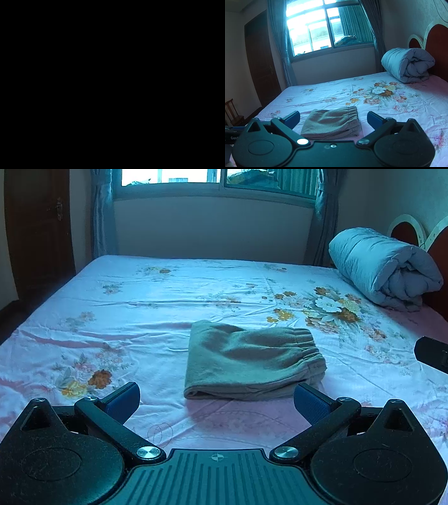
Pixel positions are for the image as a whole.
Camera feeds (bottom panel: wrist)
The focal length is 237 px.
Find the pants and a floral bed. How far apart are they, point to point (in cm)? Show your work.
Pants: at (254, 361), depth ≈ 53.4 cm
Floral bed: at (142, 299), depth ≈ 85.3 cm
Gap in the image plane ≈ 40.9 cm
Depth gap = 85.3 - 53.4 = 31.9 cm
Straight-line distance = √(gap in the image plane² + depth gap²) = √(40.9² + 31.9²) = 51.9 cm
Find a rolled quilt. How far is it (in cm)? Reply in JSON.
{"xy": [384, 267], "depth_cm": 80.1}
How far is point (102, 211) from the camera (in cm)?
140.1
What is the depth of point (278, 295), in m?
0.93
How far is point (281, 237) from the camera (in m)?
1.73
